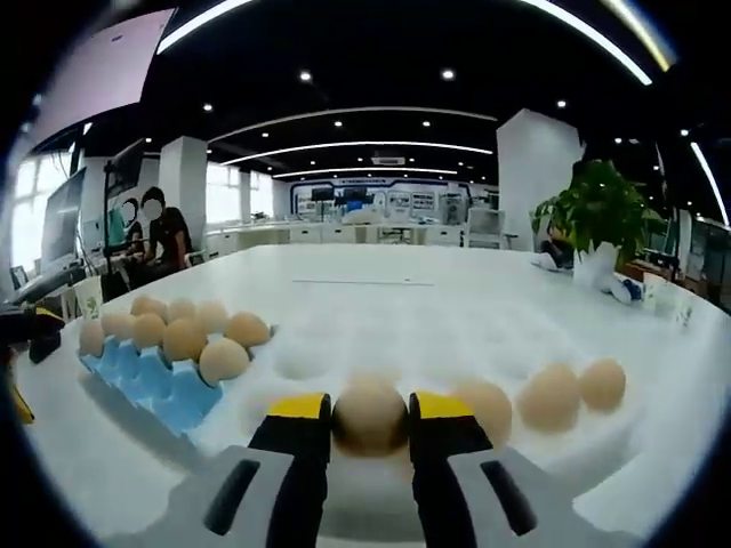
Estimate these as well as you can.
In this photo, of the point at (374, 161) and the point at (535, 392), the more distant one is the point at (374, 161).
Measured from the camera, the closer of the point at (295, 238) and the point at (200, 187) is the point at (295, 238).
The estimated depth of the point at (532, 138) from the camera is two hundred twenty-eight centimetres.
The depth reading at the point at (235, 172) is five hundred two centimetres.
